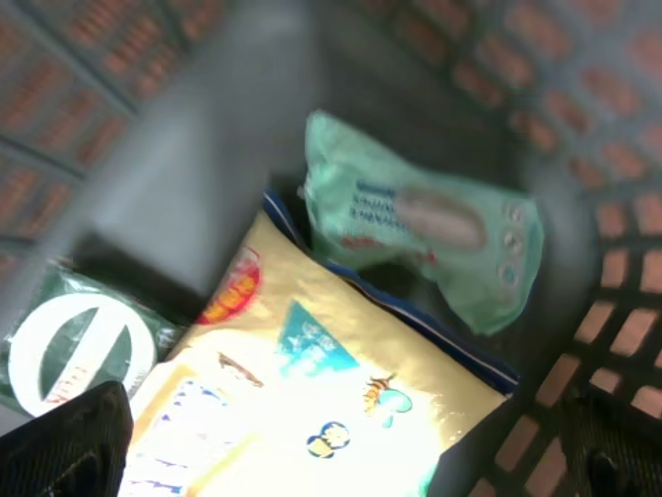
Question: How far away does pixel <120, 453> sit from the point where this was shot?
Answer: 96 mm

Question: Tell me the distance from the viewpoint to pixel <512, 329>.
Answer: 224 mm

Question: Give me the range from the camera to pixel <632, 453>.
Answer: 67 mm

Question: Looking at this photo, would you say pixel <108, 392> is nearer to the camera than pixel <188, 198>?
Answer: yes

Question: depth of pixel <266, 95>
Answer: 214 mm

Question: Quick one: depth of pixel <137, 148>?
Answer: 207 mm

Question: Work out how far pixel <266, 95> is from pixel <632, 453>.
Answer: 195 mm

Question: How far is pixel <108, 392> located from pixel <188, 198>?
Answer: 131 mm

